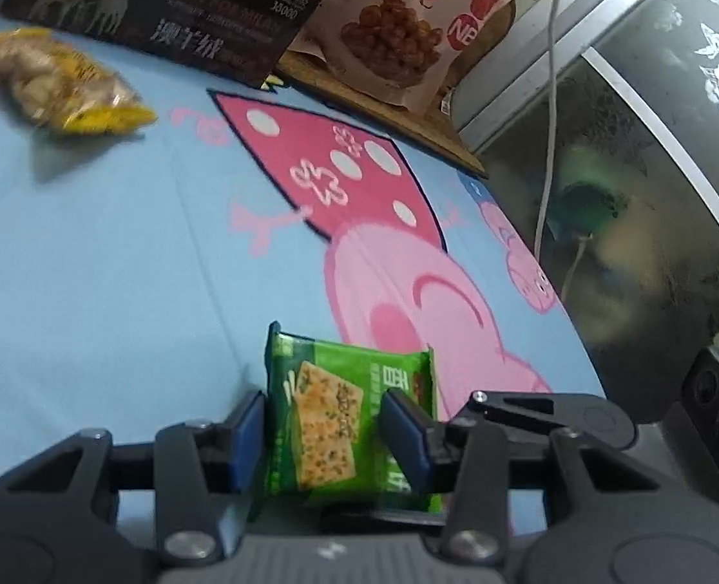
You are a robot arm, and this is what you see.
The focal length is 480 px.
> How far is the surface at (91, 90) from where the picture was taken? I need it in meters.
Roughly 0.166 m.
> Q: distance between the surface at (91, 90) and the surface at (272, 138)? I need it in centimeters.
Approximately 13.4 cm.
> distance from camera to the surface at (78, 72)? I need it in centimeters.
Depth: 16.7 cm.
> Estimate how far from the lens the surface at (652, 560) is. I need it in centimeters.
5.1 cm, roughly.
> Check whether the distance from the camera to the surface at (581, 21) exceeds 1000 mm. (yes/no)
No.
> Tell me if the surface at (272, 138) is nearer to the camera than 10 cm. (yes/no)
No.
